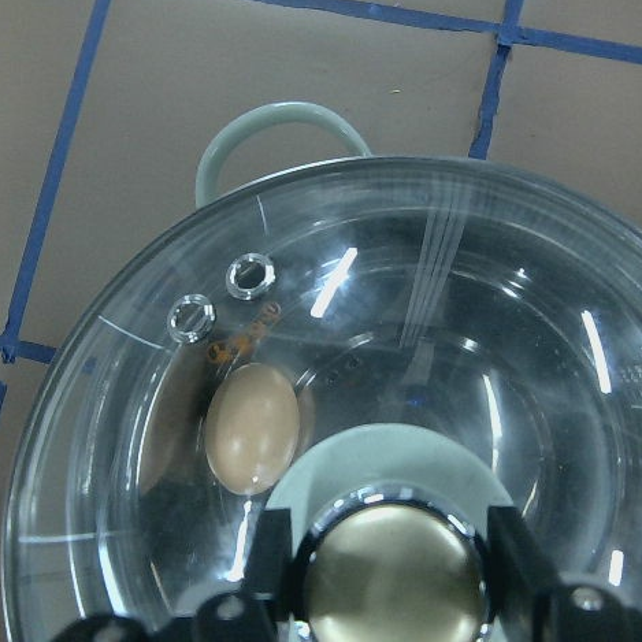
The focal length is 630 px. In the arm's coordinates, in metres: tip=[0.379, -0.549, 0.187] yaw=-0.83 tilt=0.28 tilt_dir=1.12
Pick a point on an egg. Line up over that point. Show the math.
Egg: pixel (251, 423)
Spot straight below the gripper: (389, 547)
Offset right in the picture ≈ -0.063 m
Offset up in the picture ≈ 0.030 m
Picture right, in the arm's axes = (cos(yaw), sin(yaw)) = (cos(-0.83), sin(-0.83)) = (0.675, -0.738)
Picture up, in the arm's axes = (-sin(yaw), cos(yaw)) = (0.738, 0.675)
Move = offset right * picture right + offset up * picture up = -0.063 * (0.675, -0.738) + 0.030 * (0.738, 0.675) = (-0.020, 0.067) m
Goal = tip + move = (0.379, -0.549) + (-0.020, 0.067) = (0.359, -0.482) m
Length of the move = sqrt((-0.020)^2 + 0.067^2) = 0.070 m
Lined up already (within 0.02 m)? 0.070 >= 0.02, so no
